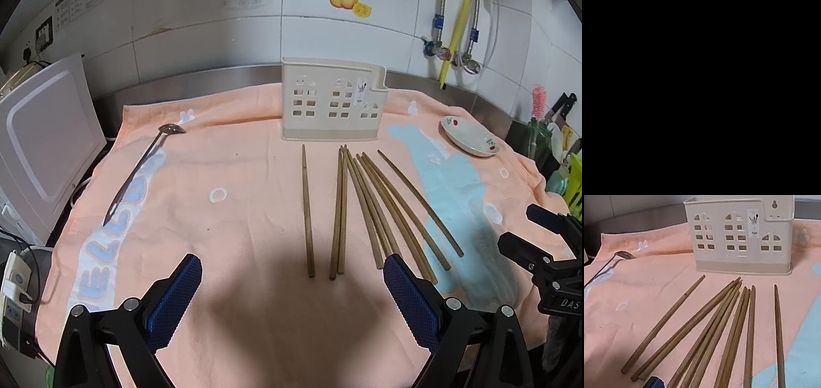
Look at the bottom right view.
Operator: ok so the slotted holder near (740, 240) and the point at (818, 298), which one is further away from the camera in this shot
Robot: the slotted holder near (740, 240)
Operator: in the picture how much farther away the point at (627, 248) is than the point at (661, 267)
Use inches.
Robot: about 5 inches
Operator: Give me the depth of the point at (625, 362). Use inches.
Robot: about 11 inches
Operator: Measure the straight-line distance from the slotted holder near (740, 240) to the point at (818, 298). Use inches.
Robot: about 7 inches
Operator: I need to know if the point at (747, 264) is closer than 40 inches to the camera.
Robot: yes
